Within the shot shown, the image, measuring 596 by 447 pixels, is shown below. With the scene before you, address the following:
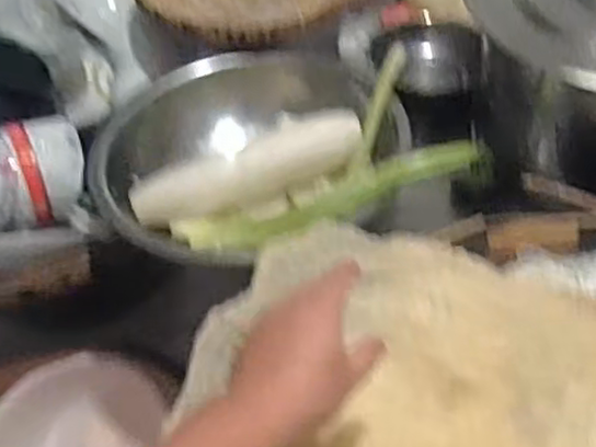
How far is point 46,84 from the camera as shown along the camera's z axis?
97.8 cm

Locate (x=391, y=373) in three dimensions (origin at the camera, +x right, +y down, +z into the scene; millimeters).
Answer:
(74, 116, 590)

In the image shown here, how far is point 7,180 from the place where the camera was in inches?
32.54

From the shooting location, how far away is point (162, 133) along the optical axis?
0.778m

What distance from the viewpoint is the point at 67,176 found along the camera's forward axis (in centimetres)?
86.4

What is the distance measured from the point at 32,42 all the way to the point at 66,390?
1.540ft

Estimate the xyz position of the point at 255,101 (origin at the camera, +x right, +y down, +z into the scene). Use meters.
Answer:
(-0.041, -0.126, 0.786)

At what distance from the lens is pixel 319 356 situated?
0.452 m

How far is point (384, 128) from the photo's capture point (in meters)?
0.807

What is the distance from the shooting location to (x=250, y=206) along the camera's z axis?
0.816 meters

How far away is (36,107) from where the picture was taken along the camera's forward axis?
0.981 meters

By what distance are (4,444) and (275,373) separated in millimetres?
624

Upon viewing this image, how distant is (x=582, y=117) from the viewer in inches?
28.04

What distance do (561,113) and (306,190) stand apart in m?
0.277

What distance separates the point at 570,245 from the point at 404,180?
165 mm

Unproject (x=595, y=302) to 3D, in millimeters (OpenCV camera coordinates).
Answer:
(247, 66, 609)

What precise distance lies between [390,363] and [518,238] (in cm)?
17.5
